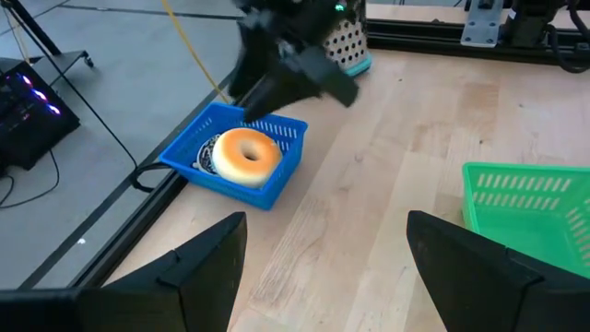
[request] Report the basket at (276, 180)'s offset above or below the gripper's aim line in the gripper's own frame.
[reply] down 0.069 meters
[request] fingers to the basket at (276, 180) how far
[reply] 0.222 meters
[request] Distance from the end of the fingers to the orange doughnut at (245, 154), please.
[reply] 0.253 meters
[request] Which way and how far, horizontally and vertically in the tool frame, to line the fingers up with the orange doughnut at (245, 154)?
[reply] left 0.072 meters, then down 0.048 meters
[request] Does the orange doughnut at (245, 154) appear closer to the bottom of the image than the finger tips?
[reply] no
